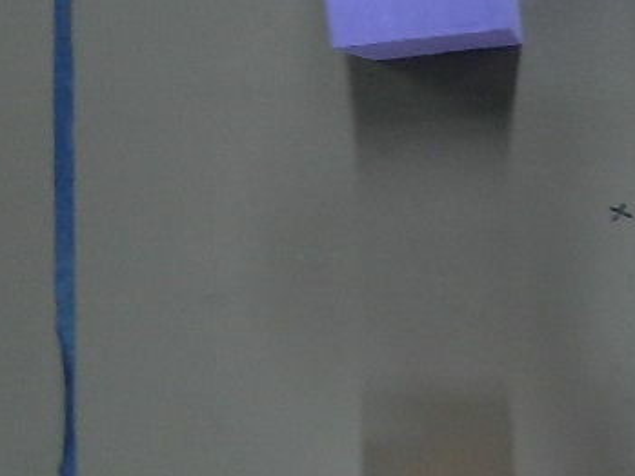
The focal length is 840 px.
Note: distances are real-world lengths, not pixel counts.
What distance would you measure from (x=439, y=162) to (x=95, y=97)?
15.0cm

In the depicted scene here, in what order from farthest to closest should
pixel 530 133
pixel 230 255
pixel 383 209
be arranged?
pixel 230 255 → pixel 383 209 → pixel 530 133

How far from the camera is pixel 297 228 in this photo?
351mm

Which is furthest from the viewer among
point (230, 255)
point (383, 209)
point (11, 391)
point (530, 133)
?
point (11, 391)

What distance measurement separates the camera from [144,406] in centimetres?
38.3

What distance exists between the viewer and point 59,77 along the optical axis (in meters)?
0.372

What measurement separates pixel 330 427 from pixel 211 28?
0.568 feet

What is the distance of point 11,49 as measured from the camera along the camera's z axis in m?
0.377

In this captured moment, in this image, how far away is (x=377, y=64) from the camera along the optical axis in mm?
331

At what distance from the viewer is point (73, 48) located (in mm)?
368

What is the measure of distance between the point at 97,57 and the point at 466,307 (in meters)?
0.187

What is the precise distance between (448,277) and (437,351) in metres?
0.031

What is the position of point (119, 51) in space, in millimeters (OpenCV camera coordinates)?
(-82, -78, 363)

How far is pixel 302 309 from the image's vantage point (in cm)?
35.5

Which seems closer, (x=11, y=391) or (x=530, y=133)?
(x=530, y=133)

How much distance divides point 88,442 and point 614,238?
0.246 meters

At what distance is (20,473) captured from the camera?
0.405m

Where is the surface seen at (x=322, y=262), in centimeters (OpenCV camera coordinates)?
(0.2, 1.0, 35.0)

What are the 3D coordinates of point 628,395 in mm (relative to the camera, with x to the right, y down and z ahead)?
(122, 62, 321)

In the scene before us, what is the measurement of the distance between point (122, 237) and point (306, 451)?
121mm

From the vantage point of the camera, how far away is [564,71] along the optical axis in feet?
1.019

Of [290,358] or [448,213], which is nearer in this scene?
[448,213]

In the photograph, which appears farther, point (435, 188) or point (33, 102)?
point (33, 102)
